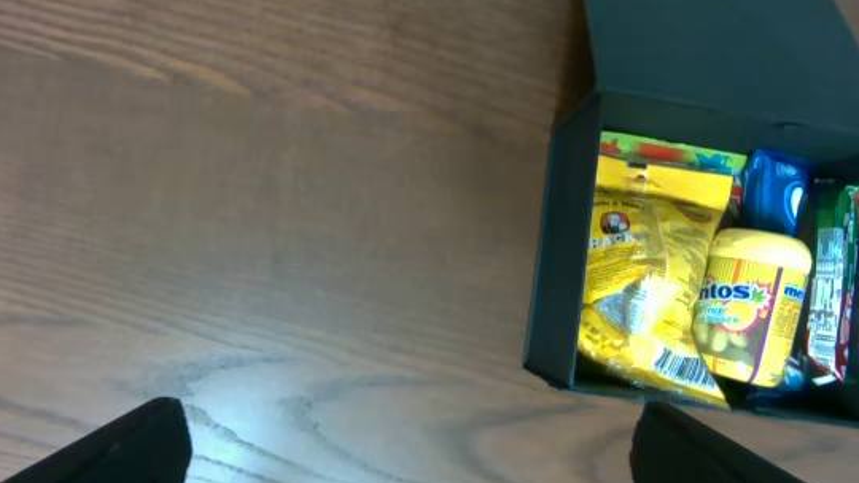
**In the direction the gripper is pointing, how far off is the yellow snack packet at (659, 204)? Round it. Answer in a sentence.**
For the fingertips to be even with the yellow snack packet at (659, 204), the arm must advance 0.25 meters.

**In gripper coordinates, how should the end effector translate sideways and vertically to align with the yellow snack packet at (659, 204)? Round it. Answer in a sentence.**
To center the yellow snack packet at (659, 204) on the tool axis, the gripper moves 0.17 meters right and 0.05 meters down.

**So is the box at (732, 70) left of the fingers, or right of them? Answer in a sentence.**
Measured against the claw, the box at (732, 70) lies right.

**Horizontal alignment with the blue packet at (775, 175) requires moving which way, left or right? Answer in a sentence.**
With respect to the fingers, the blue packet at (775, 175) is located on the right.

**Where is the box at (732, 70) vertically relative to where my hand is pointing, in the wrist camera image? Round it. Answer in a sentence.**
Measured in the wrist cam image, the box at (732, 70)'s vertical distance from the end effector's aim line is 0.03 meters up.

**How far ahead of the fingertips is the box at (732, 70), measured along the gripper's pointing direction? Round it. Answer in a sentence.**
The approach depth from the fingertips to the box at (732, 70) is about 0.27 meters.

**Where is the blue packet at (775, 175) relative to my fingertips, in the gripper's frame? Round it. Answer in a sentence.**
In the gripper frame, the offset from the fingertips to the blue packet at (775, 175) is 0.26 meters right, 0.04 meters down and 0.27 meters forward.

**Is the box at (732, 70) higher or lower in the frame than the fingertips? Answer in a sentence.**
The box at (732, 70) is higher in the frame.

